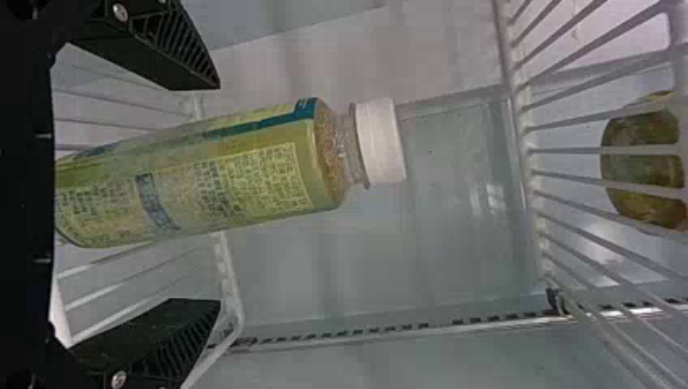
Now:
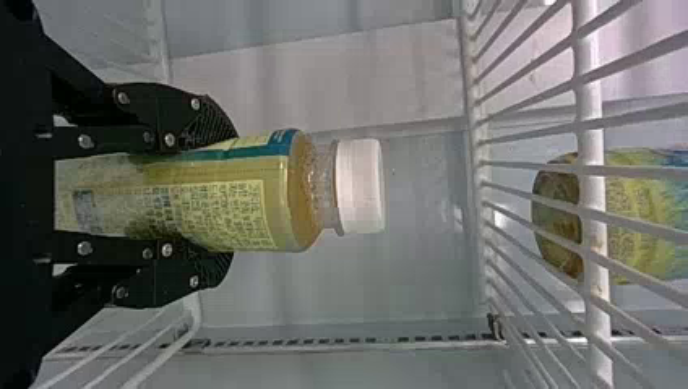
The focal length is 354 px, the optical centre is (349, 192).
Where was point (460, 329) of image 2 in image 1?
[516, 308]
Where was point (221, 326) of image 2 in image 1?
[266, 324]
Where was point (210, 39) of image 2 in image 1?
[230, 32]
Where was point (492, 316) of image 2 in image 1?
[552, 291]
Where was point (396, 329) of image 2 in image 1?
[448, 313]
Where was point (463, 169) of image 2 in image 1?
[504, 141]
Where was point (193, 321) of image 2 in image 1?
[238, 320]
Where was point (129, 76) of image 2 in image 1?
hidden
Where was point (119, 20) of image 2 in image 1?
hidden
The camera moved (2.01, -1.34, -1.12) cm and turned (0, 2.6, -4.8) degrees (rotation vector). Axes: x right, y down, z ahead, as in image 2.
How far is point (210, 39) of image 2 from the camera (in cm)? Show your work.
Same point in image 1: (230, 32)
Lens distortion: small
With the camera's turn undone = (230, 32) rotated by (0, -2.6, 4.8) degrees = (226, 19)
Shift in y = 19 - 39 = -20 px
Pixels from centre = 19 - 192 = -173 px
Depth = (focal length · move down - pixels from centre · move ahead) / shift = (354 · (-1.34) - (-173) · (-1.12)) / (-20) = (-474.36 - 193.76) / (-20) = -668.12 / (-20) = 33.4 cm
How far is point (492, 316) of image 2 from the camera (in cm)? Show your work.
Same point in image 1: (552, 291)
Lens distortion: small
With the camera's turn undone = (552, 291) rotated by (0, -2.6, 4.8) degrees = (523, 304)
Shift in x = 523 - 492 = 31 px
Pixels from centre = 523 - 349 = 174 px
Depth = (focal length · move right - pixels from centre · move ahead) / shift = (354 · 2.01 - 174 · (-1.12)) / 31 = (711.54 - (-194.88)) / 31 = 906.42 / 31 = 29.2 cm
